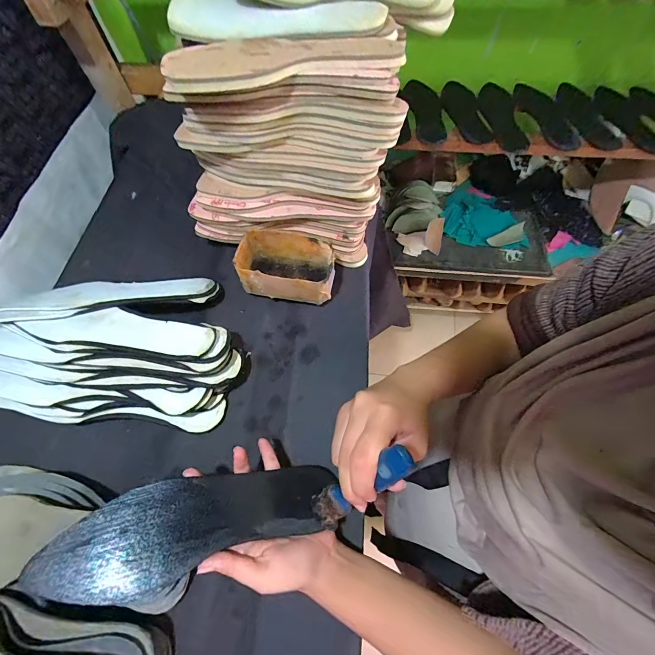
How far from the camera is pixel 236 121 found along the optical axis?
358 millimetres

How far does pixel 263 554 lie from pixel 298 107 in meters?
0.440

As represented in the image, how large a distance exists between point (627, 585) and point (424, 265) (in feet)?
2.386

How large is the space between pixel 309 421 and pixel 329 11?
0.470 meters

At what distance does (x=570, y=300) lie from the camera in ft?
0.971

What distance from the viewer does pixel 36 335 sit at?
385 mm

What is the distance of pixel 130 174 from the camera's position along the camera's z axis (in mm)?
635

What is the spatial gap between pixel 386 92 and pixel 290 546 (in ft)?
1.488

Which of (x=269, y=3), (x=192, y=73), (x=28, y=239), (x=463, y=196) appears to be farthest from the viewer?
(x=463, y=196)

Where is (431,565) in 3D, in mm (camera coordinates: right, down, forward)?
(119, 272, 380)

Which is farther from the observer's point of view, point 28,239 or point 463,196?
point 463,196

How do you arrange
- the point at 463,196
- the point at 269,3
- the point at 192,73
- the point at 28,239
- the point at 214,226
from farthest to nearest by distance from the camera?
the point at 463,196, the point at 28,239, the point at 214,226, the point at 269,3, the point at 192,73

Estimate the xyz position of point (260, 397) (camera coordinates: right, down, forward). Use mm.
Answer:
(-83, 87, 413)

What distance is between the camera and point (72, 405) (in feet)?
1.262

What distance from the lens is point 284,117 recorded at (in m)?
0.367

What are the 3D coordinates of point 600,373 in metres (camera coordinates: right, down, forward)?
(0.180, 0.031, 0.219)

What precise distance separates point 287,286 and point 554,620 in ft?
1.240

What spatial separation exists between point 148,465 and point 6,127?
0.667 metres

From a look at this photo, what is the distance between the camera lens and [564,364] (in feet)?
0.786

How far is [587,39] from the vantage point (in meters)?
0.840

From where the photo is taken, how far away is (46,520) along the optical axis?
1.046ft

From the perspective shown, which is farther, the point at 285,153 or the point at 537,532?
the point at 285,153
